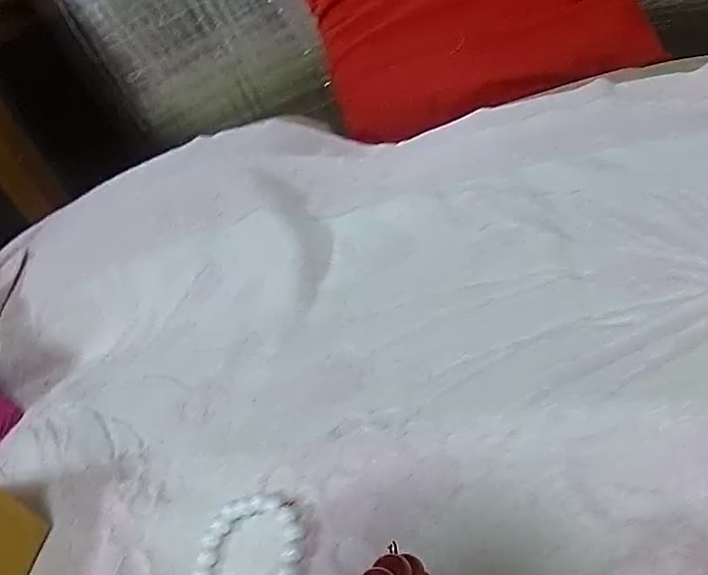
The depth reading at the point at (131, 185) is 0.680 m.
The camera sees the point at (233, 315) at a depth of 0.460 m.
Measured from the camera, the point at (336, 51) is 0.777 m away.
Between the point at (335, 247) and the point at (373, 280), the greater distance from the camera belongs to the point at (335, 247).
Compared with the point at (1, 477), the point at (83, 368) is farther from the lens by 0.130 m.
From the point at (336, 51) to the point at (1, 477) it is 0.633 m.
